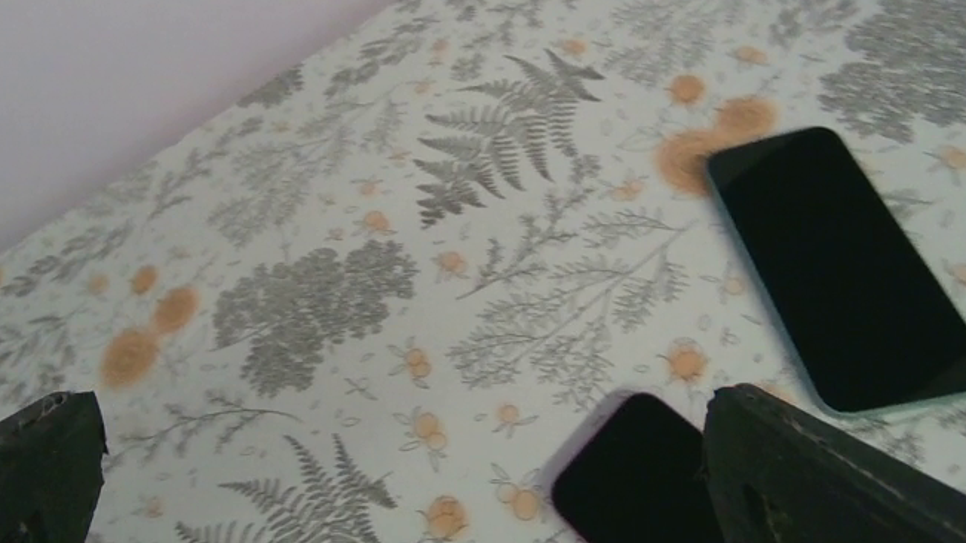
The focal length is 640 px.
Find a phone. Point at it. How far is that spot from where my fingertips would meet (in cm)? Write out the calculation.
Where the fingertips would meet: at (400, 425), depth ~ 9.5 cm
Phone: at (886, 346), depth ~ 28.5 cm
Ahead = object depth - fingertip depth = 28.5 - 9.5 = 19.0 cm
Right of the fingertips ~ 22.2 cm
Down from the fingertips ~ 3.4 cm
Straight-line distance = sqrt(ahead**2 + right**2 + down**2) = sqrt(19.0**2 + 22.2**2 + 3.4**2) = 29.4 cm
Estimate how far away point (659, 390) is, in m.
0.308
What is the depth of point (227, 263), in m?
0.421
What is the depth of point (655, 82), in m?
0.406
